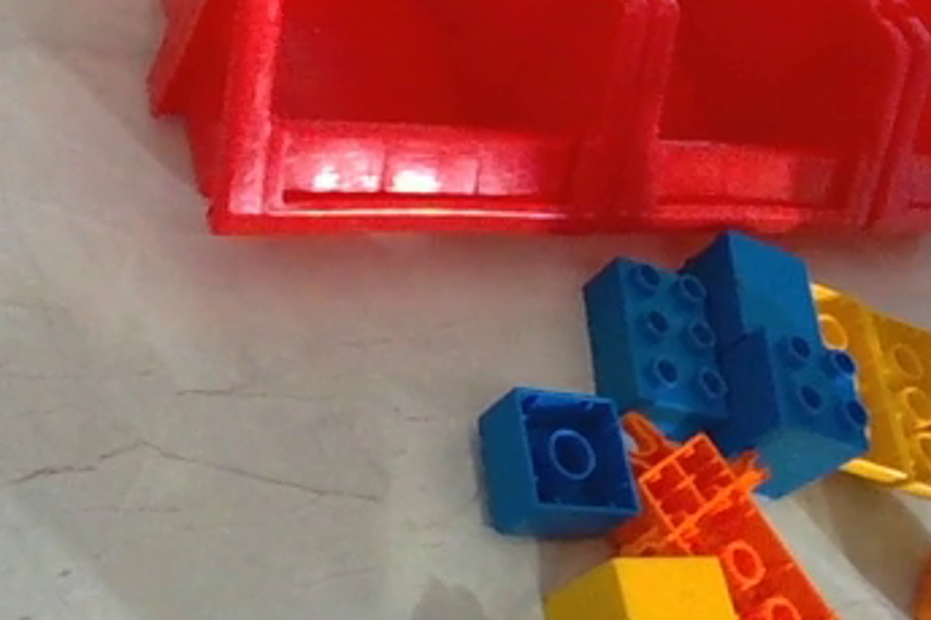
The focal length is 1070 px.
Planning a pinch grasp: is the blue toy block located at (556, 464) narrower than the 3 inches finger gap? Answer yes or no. yes
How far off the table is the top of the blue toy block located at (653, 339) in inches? 0.9 inches
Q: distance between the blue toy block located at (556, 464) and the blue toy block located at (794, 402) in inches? 2.9 inches
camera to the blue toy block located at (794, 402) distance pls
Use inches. 11.3 inches
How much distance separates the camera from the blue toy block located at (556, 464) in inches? 10.4 inches
